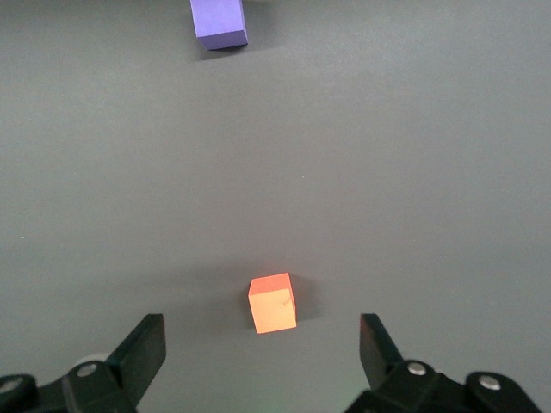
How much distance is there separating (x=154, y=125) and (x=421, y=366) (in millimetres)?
489

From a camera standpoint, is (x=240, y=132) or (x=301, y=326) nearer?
(x=240, y=132)

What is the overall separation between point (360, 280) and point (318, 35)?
0.379 metres

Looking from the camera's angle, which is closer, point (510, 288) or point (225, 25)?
point (225, 25)

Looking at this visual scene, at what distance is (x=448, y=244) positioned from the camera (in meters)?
0.527

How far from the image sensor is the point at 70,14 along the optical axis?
1.548ft

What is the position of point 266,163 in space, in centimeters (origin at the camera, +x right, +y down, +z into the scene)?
(-1.7, -6.7, 50.7)

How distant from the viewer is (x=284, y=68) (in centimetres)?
48.3

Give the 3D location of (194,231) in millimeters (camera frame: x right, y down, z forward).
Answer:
(-132, 38, 528)

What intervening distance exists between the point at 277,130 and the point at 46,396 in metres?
0.439

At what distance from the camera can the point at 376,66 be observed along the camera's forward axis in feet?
1.576

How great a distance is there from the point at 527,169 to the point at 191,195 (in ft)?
1.695

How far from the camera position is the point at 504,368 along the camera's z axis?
56.7 centimetres

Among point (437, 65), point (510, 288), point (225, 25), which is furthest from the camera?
point (510, 288)

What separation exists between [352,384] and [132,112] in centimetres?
57.5

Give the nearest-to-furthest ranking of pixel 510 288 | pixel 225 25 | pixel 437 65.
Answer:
pixel 225 25, pixel 437 65, pixel 510 288

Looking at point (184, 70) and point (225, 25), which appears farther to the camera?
point (184, 70)

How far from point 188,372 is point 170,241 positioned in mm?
236

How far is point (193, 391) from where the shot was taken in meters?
0.581

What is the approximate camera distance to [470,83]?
48.3 centimetres

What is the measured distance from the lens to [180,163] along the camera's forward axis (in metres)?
0.508

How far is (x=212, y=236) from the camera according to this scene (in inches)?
20.83

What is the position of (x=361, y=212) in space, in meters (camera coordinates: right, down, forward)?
(0.130, 0.007, 0.519)
